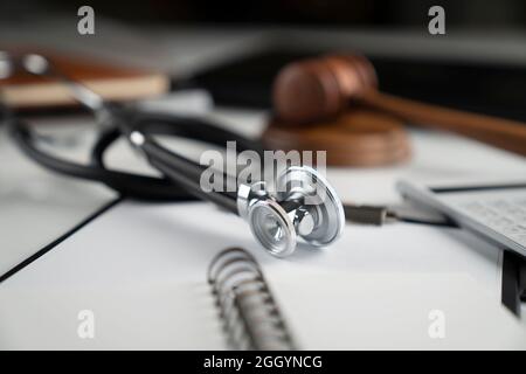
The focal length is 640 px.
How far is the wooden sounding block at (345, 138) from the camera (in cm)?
61.2
